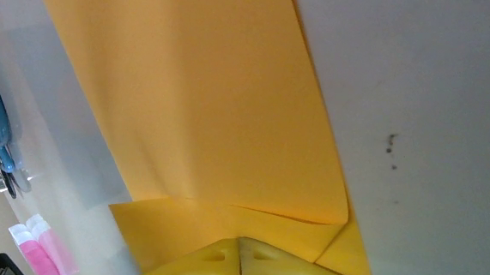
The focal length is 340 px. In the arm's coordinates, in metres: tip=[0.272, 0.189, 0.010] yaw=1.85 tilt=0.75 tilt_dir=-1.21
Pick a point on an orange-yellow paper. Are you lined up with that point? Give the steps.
Orange-yellow paper: at (176, 23)
Where the gripper would land if lowered straight down: (243, 254)
Error right in the image ≈ -0.020 m
Error up in the image ≈ 0.060 m
Image right, in the arm's axes = (cos(yaw), sin(yaw)) = (cos(1.85), sin(1.85)) = (-0.276, 0.961)
Image up, in the arm's axes = (-sin(yaw), cos(yaw)) = (-0.961, -0.276)
Move = error right × image right + error up × image up = -0.020 × (-0.276, 0.961) + 0.060 × (-0.961, -0.276) = (-0.052, -0.036) m
Target = tip + move = (0.272, 0.189) + (-0.052, -0.036) = (0.220, 0.153) m
Length of the move = √((-0.052)² + (-0.036)²) = 0.063 m
Lined up (within 0.02 m)? 0.063 ≥ 0.02, so no
